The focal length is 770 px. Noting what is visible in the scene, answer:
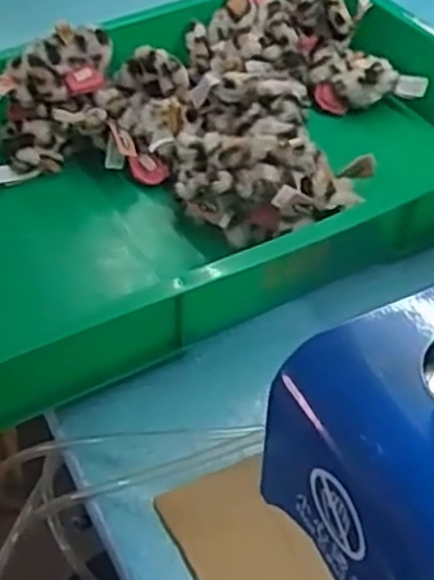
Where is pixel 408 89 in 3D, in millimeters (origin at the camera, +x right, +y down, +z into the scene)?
(194, -203, 786)

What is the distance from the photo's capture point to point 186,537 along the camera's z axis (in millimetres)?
492

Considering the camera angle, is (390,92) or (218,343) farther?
(390,92)

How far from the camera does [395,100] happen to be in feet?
2.569

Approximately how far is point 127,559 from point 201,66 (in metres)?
0.511

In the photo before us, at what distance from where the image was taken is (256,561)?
481mm

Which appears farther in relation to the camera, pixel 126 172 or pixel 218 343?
pixel 126 172

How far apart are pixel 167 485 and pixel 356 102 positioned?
1.495ft

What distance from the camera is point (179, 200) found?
682mm

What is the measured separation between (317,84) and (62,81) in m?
0.262

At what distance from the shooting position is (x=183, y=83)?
2.522ft

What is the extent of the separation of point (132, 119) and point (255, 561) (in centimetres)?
42.3

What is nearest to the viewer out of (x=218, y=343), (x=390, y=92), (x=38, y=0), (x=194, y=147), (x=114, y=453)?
(x=114, y=453)

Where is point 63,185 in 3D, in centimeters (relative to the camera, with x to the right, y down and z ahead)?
(-14.7, -10.0, 73.5)

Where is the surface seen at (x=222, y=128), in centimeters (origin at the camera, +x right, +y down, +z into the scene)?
(0.5, -14.7, 70.5)

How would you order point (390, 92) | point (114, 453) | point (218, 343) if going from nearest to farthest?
1. point (114, 453)
2. point (218, 343)
3. point (390, 92)

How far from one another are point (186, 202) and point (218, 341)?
5.56 inches

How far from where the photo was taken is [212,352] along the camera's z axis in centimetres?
59.5

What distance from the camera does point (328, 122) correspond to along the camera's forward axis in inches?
31.69

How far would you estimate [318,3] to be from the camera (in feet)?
2.620

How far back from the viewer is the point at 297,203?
58.3 cm

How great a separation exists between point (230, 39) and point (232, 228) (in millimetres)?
253
